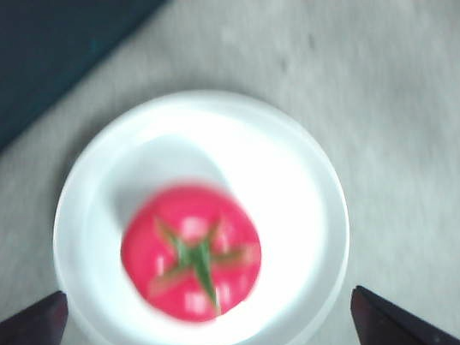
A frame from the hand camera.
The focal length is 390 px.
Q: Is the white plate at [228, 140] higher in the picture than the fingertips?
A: Yes
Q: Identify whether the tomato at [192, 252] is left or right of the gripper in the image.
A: Left
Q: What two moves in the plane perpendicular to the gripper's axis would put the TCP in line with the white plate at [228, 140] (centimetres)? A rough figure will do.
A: 1 centimeter to the right and 2 centimeters up
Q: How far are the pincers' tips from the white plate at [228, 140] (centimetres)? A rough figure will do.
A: 15 centimeters
